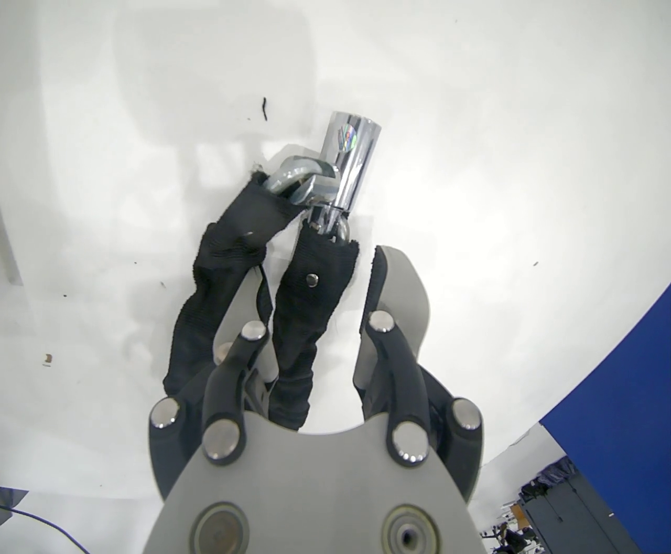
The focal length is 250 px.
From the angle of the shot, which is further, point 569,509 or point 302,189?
point 569,509

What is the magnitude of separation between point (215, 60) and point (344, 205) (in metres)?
0.069

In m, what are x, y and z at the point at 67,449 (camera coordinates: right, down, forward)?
(-0.202, 0.142, 0.176)

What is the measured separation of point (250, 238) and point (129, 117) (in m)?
0.062

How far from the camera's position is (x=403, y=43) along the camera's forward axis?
0.303ft

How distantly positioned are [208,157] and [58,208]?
0.066 metres

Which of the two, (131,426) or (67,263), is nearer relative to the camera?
(67,263)

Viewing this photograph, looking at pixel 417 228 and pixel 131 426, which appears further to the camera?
pixel 131 426

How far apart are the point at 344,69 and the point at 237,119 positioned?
0.149 feet

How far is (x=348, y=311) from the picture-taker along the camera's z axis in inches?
6.11

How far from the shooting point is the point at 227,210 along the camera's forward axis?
0.311ft

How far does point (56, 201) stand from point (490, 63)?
0.192m

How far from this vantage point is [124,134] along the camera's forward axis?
0.296ft

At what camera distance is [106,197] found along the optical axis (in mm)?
99

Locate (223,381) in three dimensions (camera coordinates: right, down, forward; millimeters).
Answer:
(-30, 33, 71)

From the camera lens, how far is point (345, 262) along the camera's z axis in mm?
114

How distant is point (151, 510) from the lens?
0.252 m

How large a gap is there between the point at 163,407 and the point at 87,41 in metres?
0.121

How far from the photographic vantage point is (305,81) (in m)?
0.093

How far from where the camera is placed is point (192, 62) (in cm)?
8.4

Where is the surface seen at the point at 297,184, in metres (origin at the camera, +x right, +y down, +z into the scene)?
(-0.011, -0.030, 0.092)

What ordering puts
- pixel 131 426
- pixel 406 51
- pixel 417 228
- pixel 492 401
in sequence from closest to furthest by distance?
pixel 406 51 → pixel 417 228 → pixel 131 426 → pixel 492 401

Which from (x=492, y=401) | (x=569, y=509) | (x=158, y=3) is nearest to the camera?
(x=158, y=3)
